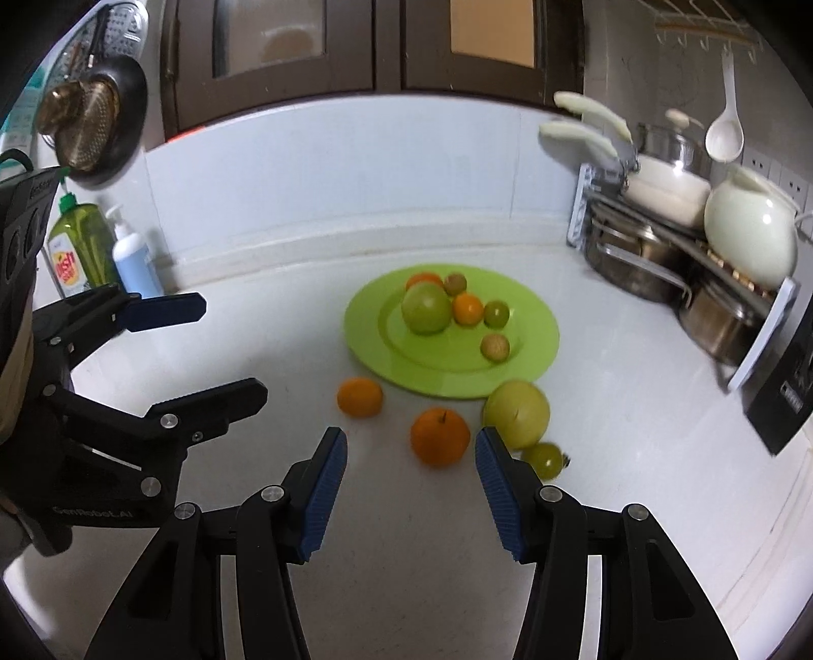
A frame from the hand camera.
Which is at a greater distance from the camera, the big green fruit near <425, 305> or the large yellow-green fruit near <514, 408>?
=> The big green fruit.
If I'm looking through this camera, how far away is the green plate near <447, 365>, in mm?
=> That's 280 mm.
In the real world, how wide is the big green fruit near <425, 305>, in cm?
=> It's about 4.8 cm across.
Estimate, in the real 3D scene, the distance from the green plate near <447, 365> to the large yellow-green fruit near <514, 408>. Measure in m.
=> Somewhere around 0.095 m.
